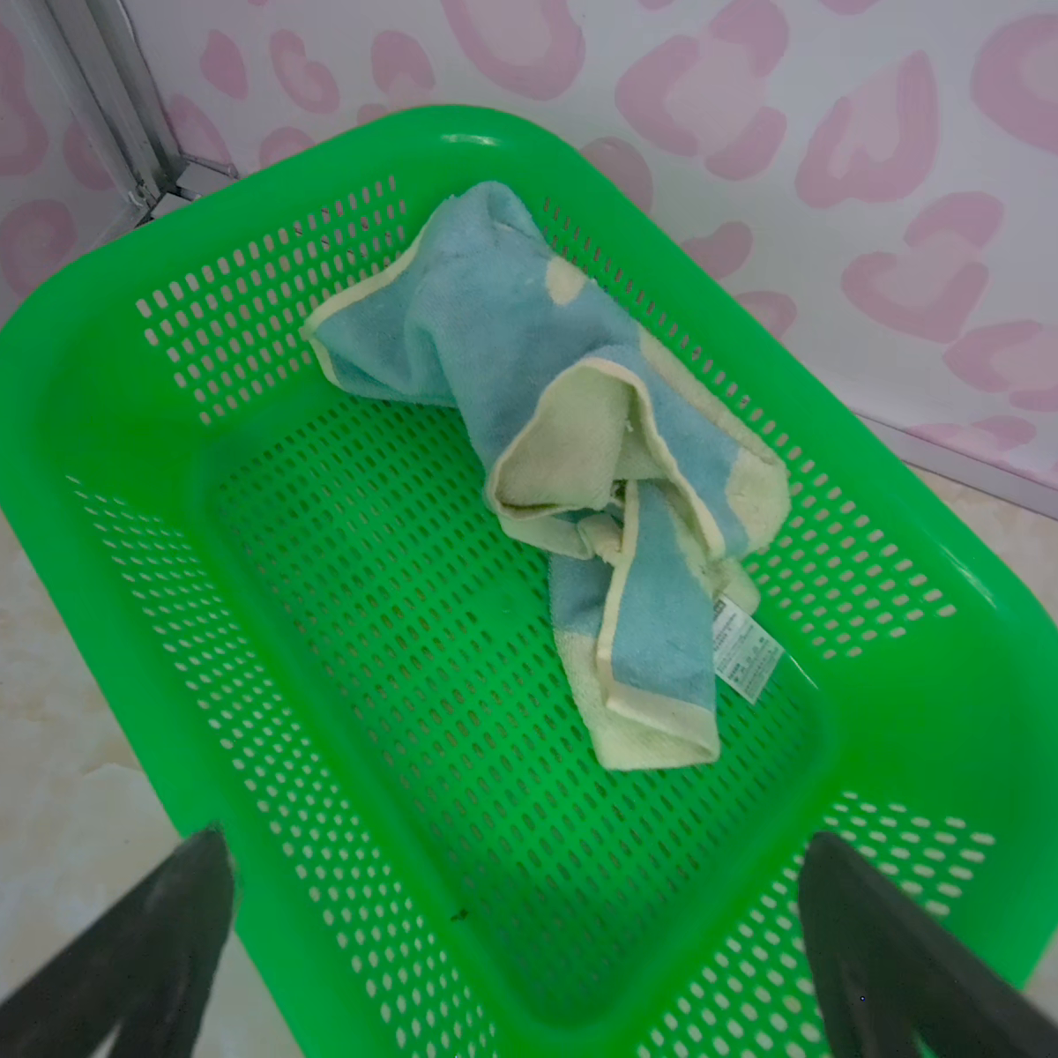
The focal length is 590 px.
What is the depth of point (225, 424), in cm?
30.0
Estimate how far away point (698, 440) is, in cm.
24.1
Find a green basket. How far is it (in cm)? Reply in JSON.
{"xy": [491, 897], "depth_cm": 24.7}
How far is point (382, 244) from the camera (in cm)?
29.9
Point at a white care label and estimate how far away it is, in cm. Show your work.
Pixel: (744, 648)
Edge pixels: (717, 674), (758, 625)
Span in the image = sqrt((758 - 717)^2 + (674 - 625)^2) = 64 px
Actual span: about 2.9 cm
Distance = focal length * actual span / span in the image = 590 * 2.9 / 64 = 26.7 cm
